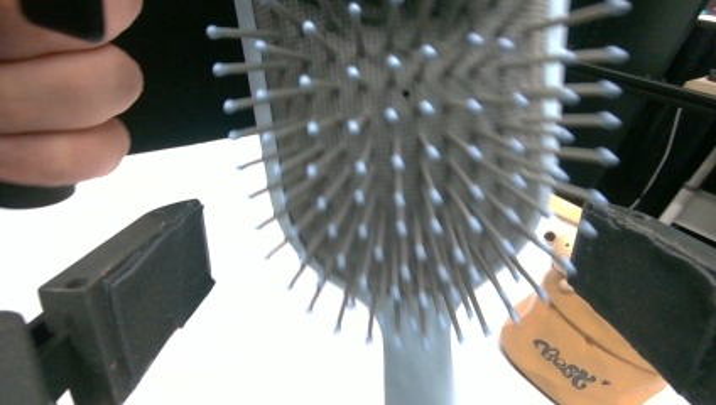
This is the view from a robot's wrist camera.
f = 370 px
For this image, determine the depth of the tan cup @ (581, 355). (Unit: centimetres) Round it. Say it as you would aloud. twenty centimetres
From where this photo was taken, how far away is the surface at (176, 179)? (Unit: centimetres) Round it. Say it as you would aloud. thirty-seven centimetres
Figure out whether the surface at (495, 375) or the surface at (605, 211) is nearer the camera. the surface at (605, 211)
Give me the range from the camera to the surface at (320, 157). (Unit: centimetres) Round it. Say it as you would aloud. eight centimetres
nearer the camera? the surface at (129, 184) or the surface at (281, 294) the surface at (281, 294)
Range to the surface at (591, 279)? (Unit: centimetres) Round it. Say it as you would aloud. eight centimetres
